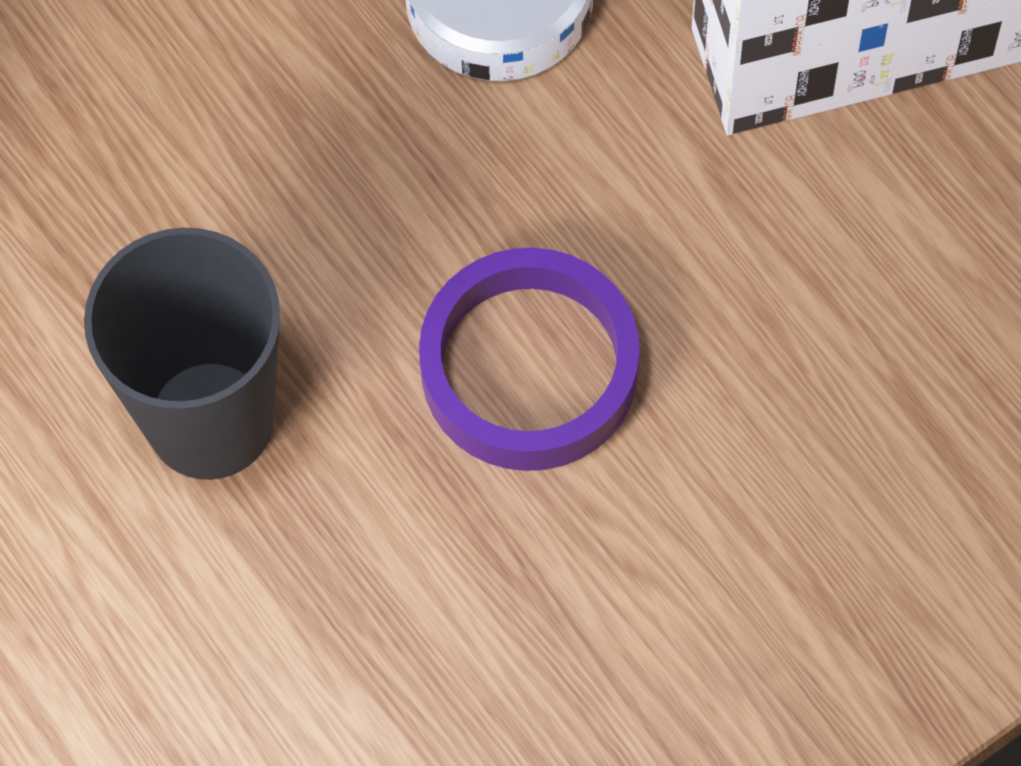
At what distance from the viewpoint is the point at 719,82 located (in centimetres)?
146.5

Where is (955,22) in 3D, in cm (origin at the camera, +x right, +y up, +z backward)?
(19.3, 15.6, -143.7)

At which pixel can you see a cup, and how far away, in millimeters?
[190,346], 1424 millimeters

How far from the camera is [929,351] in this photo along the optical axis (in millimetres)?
1442

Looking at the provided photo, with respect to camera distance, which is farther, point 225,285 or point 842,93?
point 842,93

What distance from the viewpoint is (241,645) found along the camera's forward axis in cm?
139.7

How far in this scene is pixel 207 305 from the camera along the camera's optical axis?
1.39 meters

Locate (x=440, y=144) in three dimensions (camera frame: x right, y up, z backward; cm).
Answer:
(-3.1, 10.7, -148.2)

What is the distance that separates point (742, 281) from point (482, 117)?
0.14 m

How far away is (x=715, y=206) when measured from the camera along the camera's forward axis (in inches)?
57.83

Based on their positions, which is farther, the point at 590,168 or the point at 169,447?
the point at 590,168

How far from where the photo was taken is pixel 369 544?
141.3cm

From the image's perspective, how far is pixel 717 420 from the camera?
4.696ft

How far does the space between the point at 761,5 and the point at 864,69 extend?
9.9cm

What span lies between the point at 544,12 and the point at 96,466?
28.1cm

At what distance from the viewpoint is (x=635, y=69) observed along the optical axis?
1.50 m

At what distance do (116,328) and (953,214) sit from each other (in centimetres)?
37.6
